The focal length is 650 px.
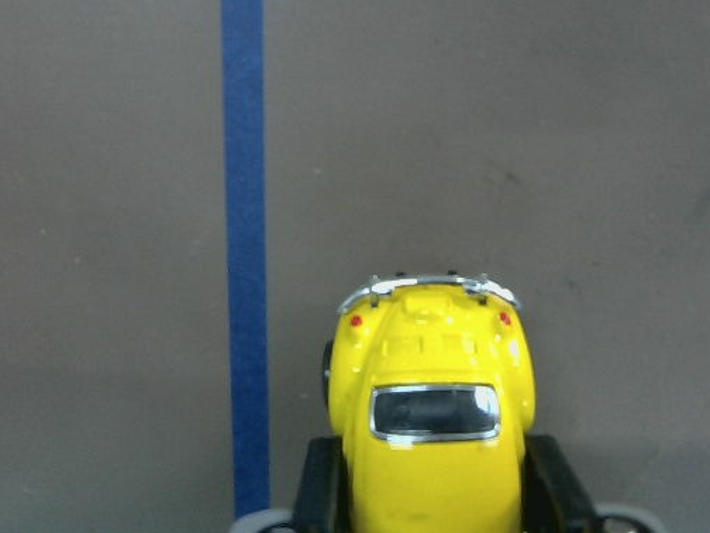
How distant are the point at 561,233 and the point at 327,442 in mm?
77

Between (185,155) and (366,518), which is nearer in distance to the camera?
(366,518)

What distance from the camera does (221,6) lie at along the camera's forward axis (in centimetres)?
15.7

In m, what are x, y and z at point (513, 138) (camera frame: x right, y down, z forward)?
(0.039, -0.032, 0.159)

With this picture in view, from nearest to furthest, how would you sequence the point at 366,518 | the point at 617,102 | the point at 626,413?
1. the point at 366,518
2. the point at 617,102
3. the point at 626,413

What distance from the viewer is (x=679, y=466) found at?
178 mm

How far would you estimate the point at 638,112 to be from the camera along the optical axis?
0.508 ft

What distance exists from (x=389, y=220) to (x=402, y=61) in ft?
0.130

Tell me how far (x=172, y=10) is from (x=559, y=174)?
0.339 feet

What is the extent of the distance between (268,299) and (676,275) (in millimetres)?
107

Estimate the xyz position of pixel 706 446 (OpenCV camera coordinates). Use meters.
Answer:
(0.096, 0.049, 0.176)

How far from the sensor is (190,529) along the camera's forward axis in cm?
19.4

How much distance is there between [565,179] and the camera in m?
0.160

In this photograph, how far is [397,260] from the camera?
0.169 meters

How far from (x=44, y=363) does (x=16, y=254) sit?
0.101ft

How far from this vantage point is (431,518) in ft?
0.424

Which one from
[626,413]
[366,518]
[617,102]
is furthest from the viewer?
[626,413]

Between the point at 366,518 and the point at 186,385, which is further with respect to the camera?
the point at 186,385

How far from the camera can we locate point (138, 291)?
0.580 ft

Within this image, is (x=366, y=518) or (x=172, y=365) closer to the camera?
(x=366, y=518)

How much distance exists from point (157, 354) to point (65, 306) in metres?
0.027

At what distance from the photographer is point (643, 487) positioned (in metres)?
0.180

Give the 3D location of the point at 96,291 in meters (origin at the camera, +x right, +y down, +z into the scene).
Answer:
(-0.069, 0.006, 0.178)
